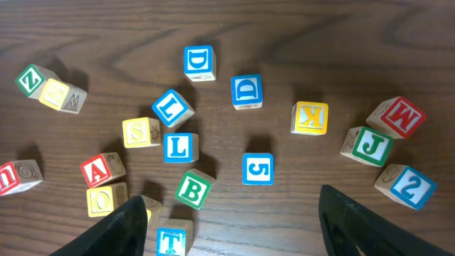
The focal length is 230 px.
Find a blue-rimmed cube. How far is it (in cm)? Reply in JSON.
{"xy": [200, 60], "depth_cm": 24.4}
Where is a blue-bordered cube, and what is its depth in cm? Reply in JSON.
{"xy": [245, 84], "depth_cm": 23.5}
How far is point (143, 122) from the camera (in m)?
0.245
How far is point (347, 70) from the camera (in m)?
0.253
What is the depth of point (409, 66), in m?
0.247
